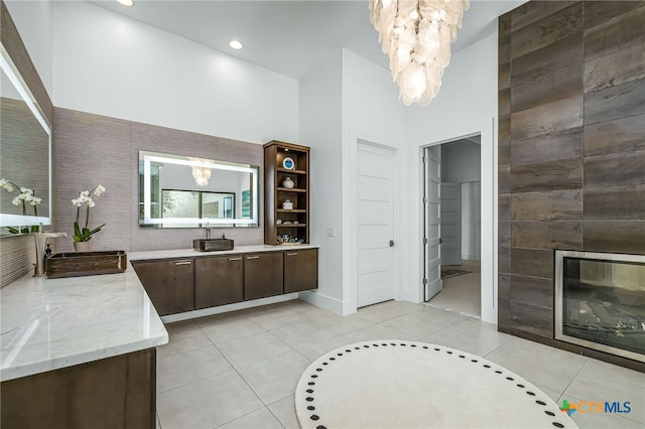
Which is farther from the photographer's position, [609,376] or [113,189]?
[113,189]

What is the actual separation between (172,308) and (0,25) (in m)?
2.65

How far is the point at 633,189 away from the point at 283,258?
12.1 ft

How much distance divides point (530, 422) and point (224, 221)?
3742 mm

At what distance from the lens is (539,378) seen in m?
2.38

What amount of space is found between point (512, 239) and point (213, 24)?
442 cm

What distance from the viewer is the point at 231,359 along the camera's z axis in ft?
8.88

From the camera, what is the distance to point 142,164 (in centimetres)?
350

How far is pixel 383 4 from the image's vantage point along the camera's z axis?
2334mm

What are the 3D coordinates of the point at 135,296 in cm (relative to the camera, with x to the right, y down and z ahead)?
(-100, 44, 155)

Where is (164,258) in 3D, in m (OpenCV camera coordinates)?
(-1.71, 0.48, 3.14)

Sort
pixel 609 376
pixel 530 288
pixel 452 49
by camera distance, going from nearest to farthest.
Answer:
1. pixel 609 376
2. pixel 530 288
3. pixel 452 49

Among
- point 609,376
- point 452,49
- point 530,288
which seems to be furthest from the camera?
point 452,49

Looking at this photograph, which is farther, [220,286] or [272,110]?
[272,110]

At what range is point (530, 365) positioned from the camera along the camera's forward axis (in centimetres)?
260

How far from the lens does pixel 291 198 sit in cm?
477

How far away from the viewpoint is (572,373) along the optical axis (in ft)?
8.11

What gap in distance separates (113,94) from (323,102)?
2651 mm

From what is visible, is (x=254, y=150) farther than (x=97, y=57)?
Yes

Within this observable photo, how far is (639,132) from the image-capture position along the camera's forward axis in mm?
2525

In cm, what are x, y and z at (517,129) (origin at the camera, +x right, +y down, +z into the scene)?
(223, -97, 331)

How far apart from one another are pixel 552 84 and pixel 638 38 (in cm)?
64

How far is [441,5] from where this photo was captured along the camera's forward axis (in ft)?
7.27
